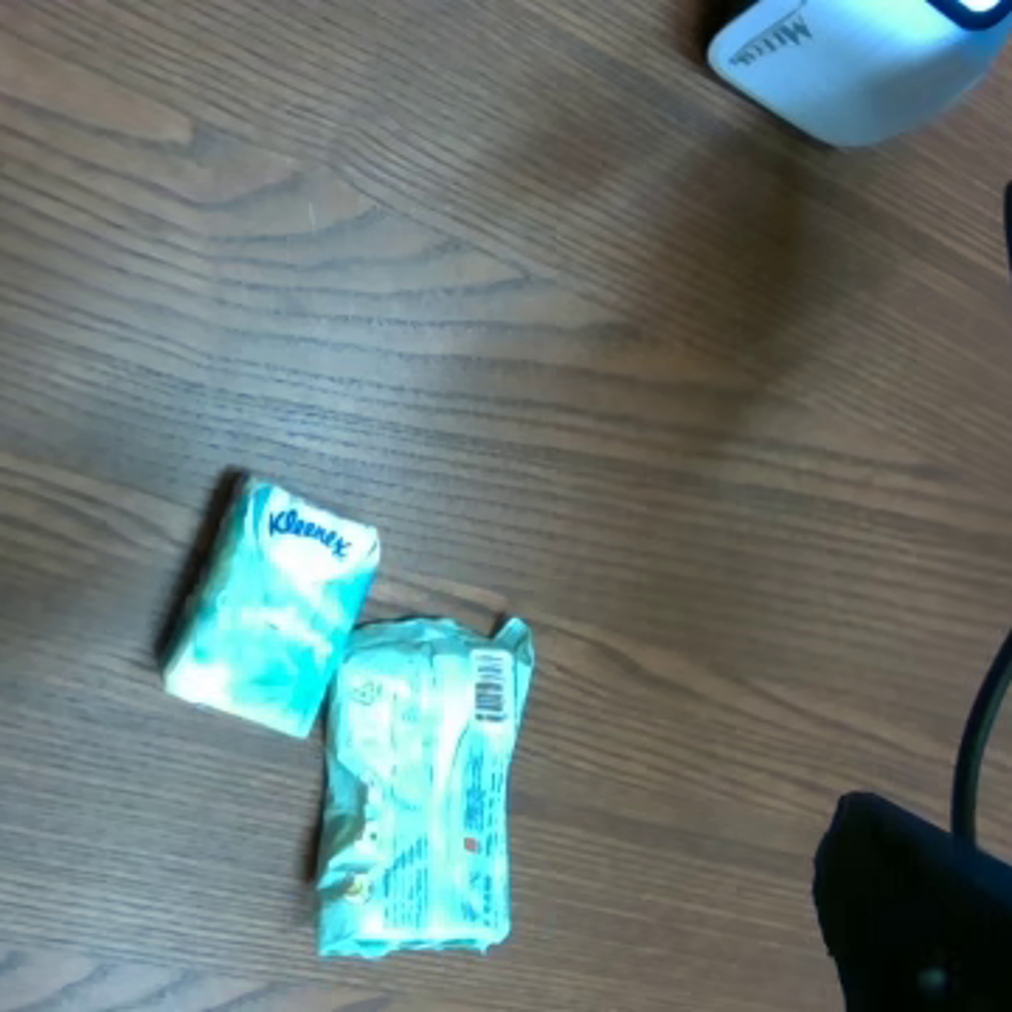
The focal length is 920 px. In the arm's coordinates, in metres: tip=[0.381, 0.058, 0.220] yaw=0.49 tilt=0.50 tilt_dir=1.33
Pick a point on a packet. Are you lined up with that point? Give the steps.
Packet: pixel (428, 684)
Going straight down, the gripper lands at: (146, 544)
Gap right in the image ≈ 0.094 m
Gap up in the image ≈ -0.050 m
Image right, in the arm's axes = (cos(yaw), sin(yaw)) = (cos(0.49), sin(0.49)) = (0.882, 0.471)
Image up, in the arm's axes = (-sin(yaw), cos(yaw)) = (-0.471, 0.882)
Move = gap right * image right + gap up * image up = 0.094 * (0.882, 0.471) + (-0.050) * (-0.471, 0.882) = (0.106, 0.000) m
New position = tip + move = (0.381, 0.058) + (0.106, 0.000) = (0.487, 0.058) m
Distance to move = sqrt(0.106^2 + 0.000^2) = 0.106 m
Lined up (within 0.02 m)? 0.106 >= 0.02, so no
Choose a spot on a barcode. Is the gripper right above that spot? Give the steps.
Barcode: pixel (493, 662)
Going straight down, the gripper lands at: (146, 544)
Gap right in the image ≈ 0.120 m
Gap up in the image ≈ -0.045 m
Image right, in the arm's axes = (cos(yaw), sin(yaw)) = (cos(0.49), sin(0.49)) = (0.882, 0.471)
Image up, in the arm's axes = (-sin(yaw), cos(yaw)) = (-0.471, 0.882)
Move = gap right * image right + gap up * image up = 0.120 * (0.882, 0.471) + (-0.045) * (-0.471, 0.882) = (0.127, 0.017) m
New position = tip + move = (0.381, 0.058) + (0.127, 0.017) = (0.508, 0.075) m
Distance to move = sqrt(0.127^2 + 0.017^2) = 0.128 m
Lined up (within 0.02 m)? 0.128 >= 0.02, so no
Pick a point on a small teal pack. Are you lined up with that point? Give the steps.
Small teal pack: pixel (254, 659)
Going straight down, the gripper lands at: (146, 544)
Gap right in the image ≈ 0.030 m
Gap up in the image ≈ -0.034 m
Image right, in the arm's axes = (cos(yaw), sin(yaw)) = (cos(0.49), sin(0.49)) = (0.882, 0.471)
Image up, in the arm's axes = (-sin(yaw), cos(yaw)) = (-0.471, 0.882)
Move = gap right * image right + gap up * image up = 0.030 * (0.882, 0.471) + (-0.034) * (-0.471, 0.882) = (0.042, -0.016) m
New position = tip + move = (0.381, 0.058) + (0.042, -0.016) = (0.423, 0.042) m
Distance to move = sqrt(0.042^2 + (-0.016)^2) = 0.045 m
Lined up (within 0.02 m)? 0.045 >= 0.02, so no
